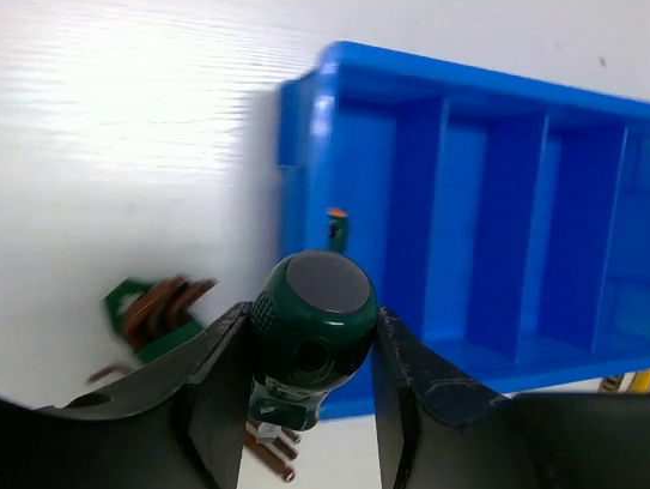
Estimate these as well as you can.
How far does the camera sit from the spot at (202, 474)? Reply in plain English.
In camera coordinates, the spot at (202, 474) has a depth of 8.3 cm.
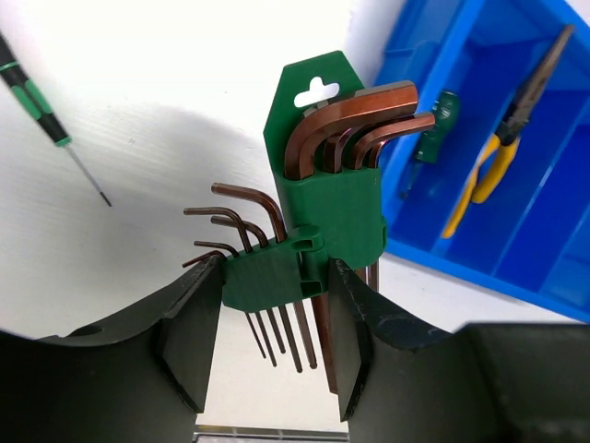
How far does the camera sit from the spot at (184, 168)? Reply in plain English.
In camera coordinates, the spot at (184, 168) has a depth of 27.0 cm.
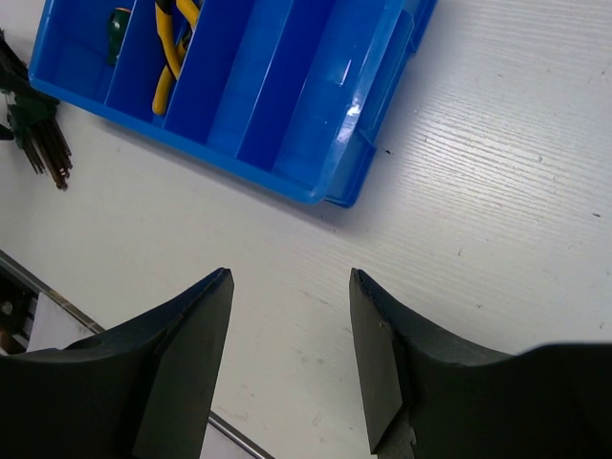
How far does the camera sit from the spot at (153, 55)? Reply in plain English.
In camera coordinates, the spot at (153, 55) has a depth of 37.6 cm.
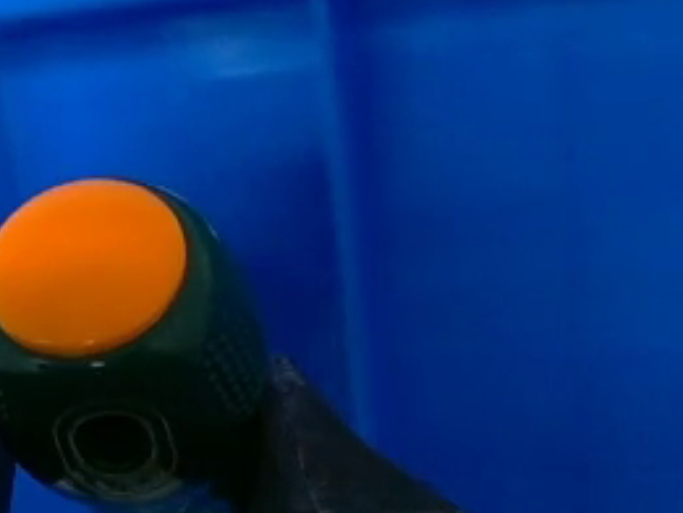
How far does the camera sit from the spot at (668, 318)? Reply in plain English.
In camera coordinates, the spot at (668, 318) has a depth of 22.8 cm.
